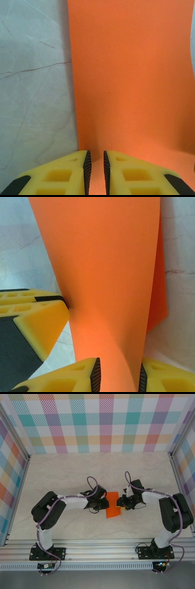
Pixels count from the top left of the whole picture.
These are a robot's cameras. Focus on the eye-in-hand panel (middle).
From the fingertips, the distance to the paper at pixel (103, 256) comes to 6.0 cm.
